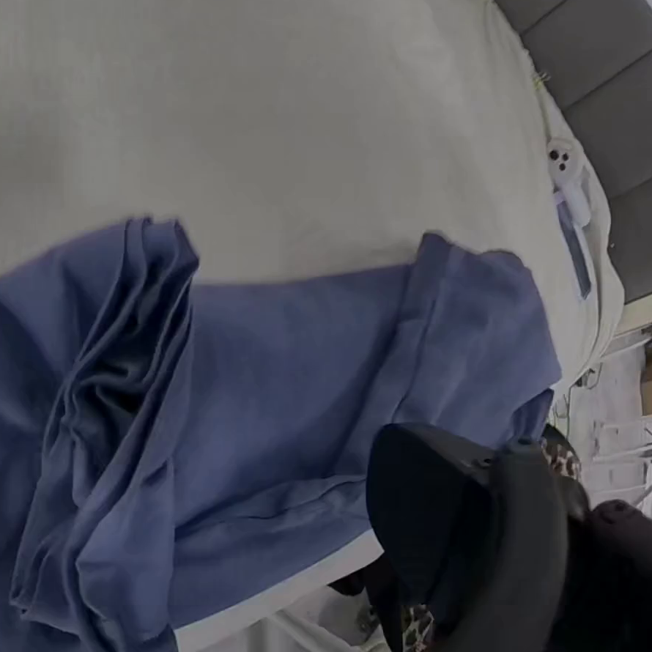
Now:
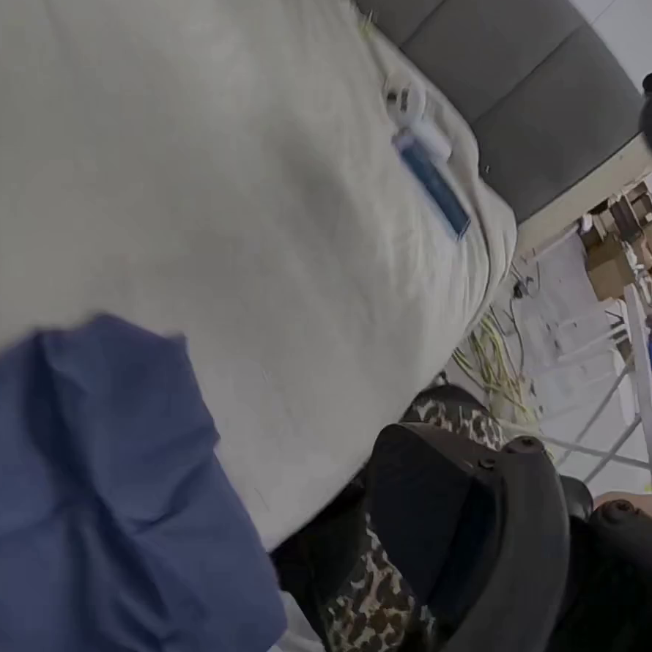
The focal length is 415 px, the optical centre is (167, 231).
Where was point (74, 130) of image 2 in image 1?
[345, 102]
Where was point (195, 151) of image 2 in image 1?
[428, 154]
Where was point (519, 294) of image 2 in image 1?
[579, 383]
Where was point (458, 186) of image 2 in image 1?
[588, 254]
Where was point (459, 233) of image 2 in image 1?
[583, 296]
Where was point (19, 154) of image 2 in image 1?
[305, 107]
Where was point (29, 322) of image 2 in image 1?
[312, 266]
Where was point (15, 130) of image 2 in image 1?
[300, 84]
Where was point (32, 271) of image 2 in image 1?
[317, 219]
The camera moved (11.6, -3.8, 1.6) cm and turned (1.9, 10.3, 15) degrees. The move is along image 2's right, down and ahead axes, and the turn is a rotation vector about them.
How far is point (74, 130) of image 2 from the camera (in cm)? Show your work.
Same point in image 1: (345, 102)
Lens distortion: too large to triangulate
Depth ≈ 27.8 cm
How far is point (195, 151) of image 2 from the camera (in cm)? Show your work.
Same point in image 1: (428, 154)
Lens distortion: too large to triangulate
Depth ≈ 31.6 cm
